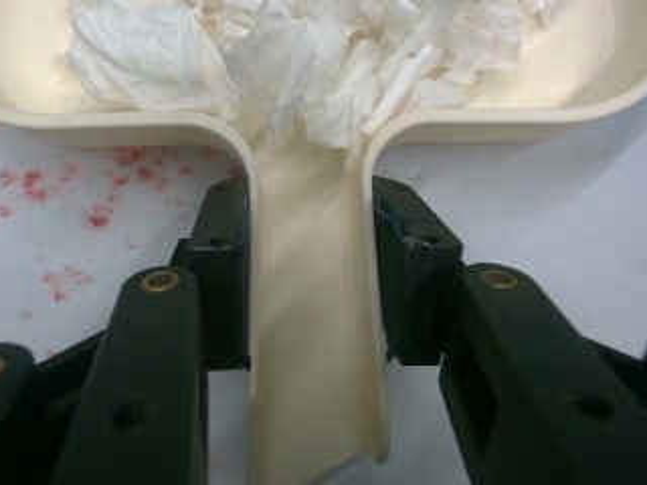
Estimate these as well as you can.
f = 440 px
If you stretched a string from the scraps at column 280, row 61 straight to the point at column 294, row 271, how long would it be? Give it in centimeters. roughly 4.3 cm
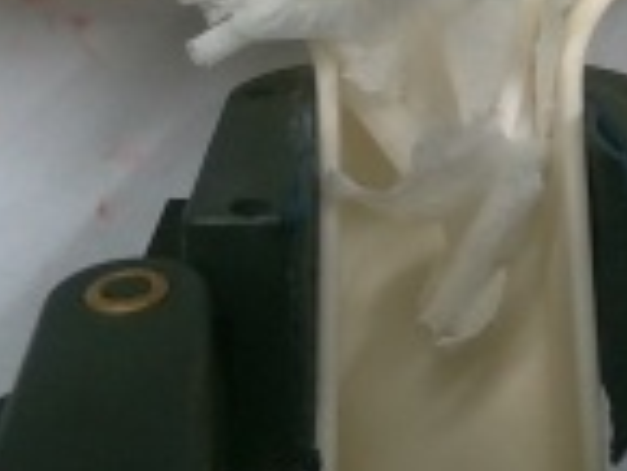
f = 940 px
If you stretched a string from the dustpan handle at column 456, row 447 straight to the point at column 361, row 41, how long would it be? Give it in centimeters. roughly 4.0 cm
